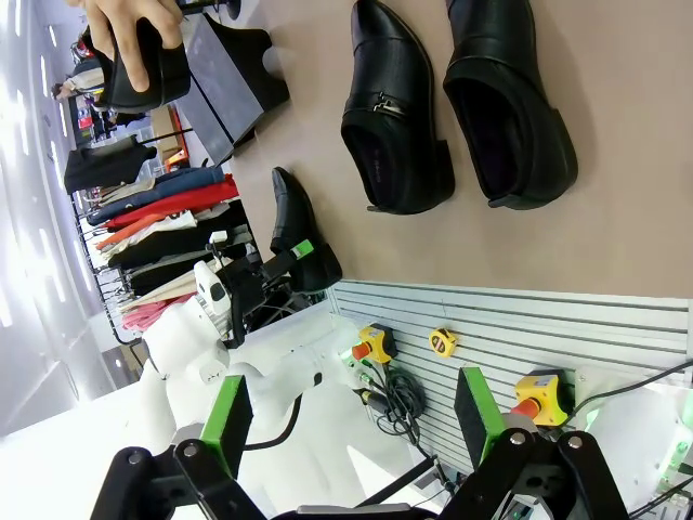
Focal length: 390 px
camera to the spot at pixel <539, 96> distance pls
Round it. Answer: Roughly 27cm from the viewpoint.
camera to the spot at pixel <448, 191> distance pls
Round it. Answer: Roughly 44cm from the viewpoint.
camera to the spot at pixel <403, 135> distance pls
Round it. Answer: Roughly 39cm from the viewpoint.
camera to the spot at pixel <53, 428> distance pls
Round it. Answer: Roughly 121cm from the viewpoint.
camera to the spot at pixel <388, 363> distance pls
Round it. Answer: Roughly 104cm from the viewpoint.
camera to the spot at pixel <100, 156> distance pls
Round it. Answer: Roughly 169cm from the viewpoint.
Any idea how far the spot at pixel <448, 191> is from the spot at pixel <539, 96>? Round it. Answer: Estimated: 19cm.
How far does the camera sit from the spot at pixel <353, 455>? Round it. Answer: Roughly 128cm from the viewpoint.
